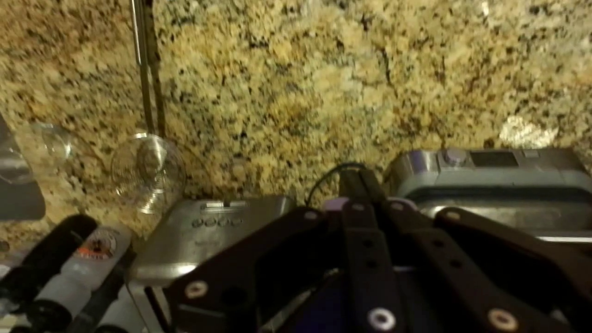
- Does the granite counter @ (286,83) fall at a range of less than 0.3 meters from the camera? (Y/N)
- N
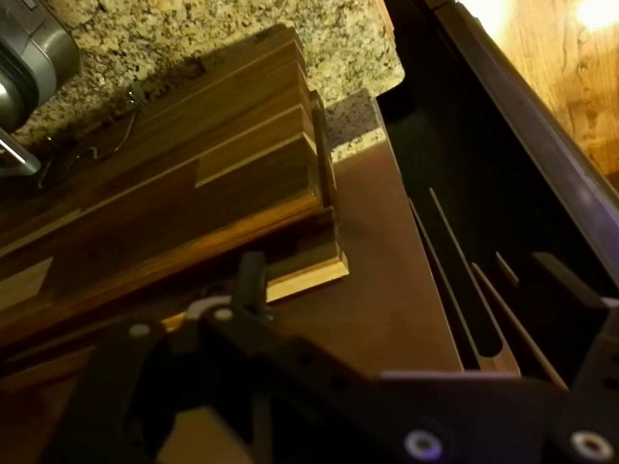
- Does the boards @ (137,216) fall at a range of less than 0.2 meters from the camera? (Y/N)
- N
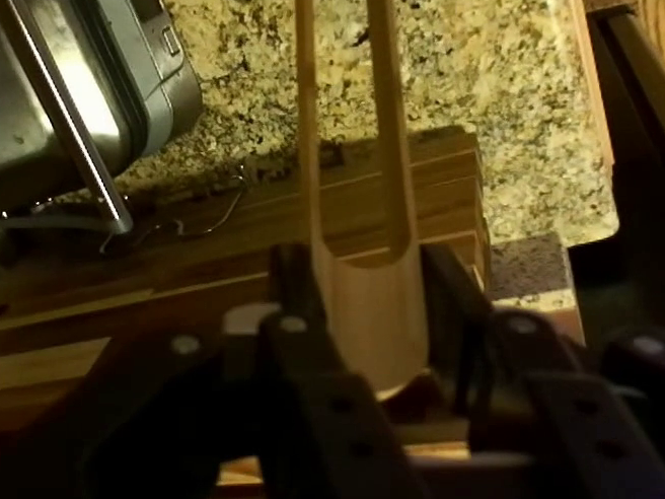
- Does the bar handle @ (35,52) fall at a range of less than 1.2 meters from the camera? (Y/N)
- Y
